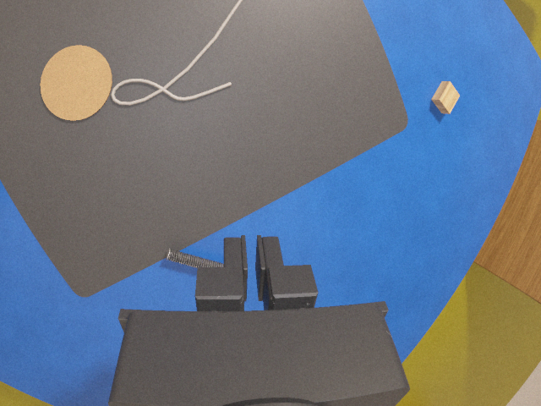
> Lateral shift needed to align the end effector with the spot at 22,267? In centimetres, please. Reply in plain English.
Approximately 29.3 cm to the left.
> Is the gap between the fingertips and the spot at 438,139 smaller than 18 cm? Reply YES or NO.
NO
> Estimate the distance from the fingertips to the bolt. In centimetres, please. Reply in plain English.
The gap is 24.9 cm.
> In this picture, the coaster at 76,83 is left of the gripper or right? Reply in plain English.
Hmm, left.
